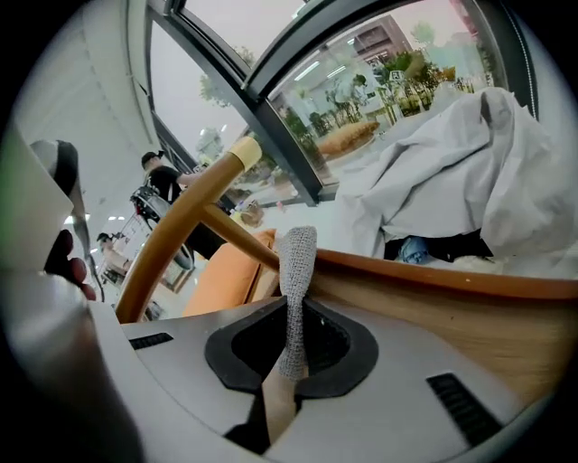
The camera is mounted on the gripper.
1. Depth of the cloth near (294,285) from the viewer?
10.0 cm
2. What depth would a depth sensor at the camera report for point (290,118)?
54.3 cm
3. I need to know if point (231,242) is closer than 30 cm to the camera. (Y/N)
Y
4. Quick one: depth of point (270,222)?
100.1 cm
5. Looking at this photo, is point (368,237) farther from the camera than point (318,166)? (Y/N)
N
